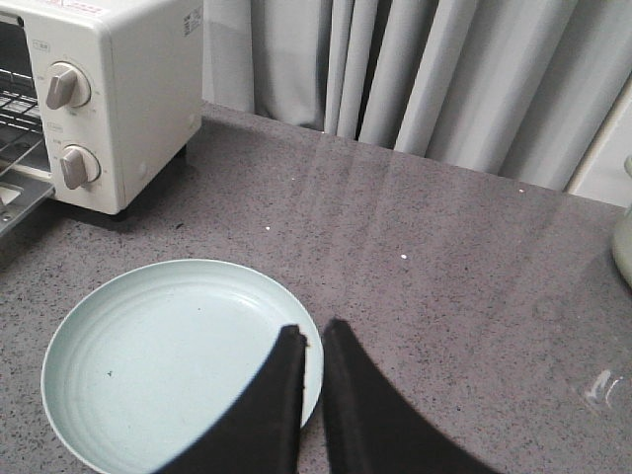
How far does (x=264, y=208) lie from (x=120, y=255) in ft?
0.541

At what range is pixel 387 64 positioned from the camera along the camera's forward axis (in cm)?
68.0

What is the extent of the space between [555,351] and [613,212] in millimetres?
335

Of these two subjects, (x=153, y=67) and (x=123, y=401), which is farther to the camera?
(x=153, y=67)

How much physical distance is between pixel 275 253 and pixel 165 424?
0.207 metres

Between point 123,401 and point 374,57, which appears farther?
point 374,57

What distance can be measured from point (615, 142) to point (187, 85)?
570 millimetres

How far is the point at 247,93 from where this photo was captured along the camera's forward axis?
29.05 inches

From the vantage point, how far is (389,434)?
0.069 m

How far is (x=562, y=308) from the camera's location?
51.2cm

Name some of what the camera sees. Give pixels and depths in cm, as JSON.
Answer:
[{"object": "pale plate", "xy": [148, 365], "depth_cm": 36.8}]

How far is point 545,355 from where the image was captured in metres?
0.457

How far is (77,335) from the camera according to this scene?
0.366 meters

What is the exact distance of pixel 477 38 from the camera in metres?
0.672

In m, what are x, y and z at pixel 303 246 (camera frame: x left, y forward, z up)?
(0.018, 0.518, -0.021)

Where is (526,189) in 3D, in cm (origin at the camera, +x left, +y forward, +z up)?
(-30.1, 70.7, 5.4)

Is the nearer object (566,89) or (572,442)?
(572,442)

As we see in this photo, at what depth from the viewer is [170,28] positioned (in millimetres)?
460
